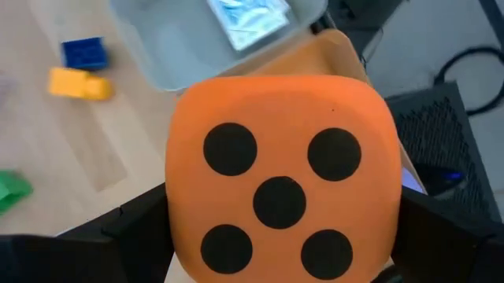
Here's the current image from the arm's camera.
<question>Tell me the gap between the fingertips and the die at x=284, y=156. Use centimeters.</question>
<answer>3.7</answer>
